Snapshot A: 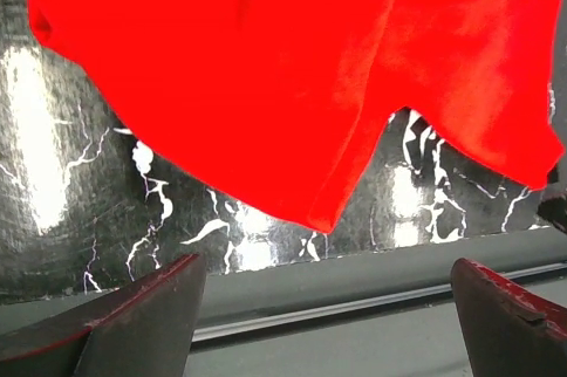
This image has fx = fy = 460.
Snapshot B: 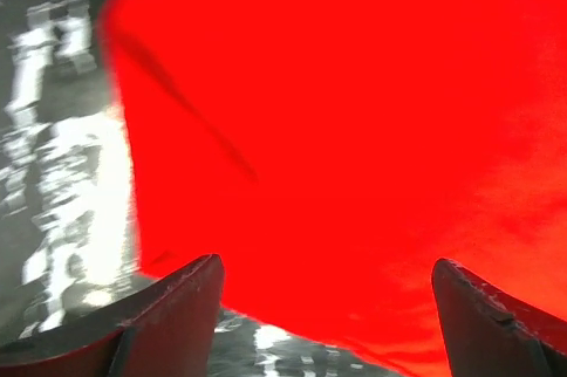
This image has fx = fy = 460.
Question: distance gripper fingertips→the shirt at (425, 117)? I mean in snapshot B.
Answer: 11.7 cm

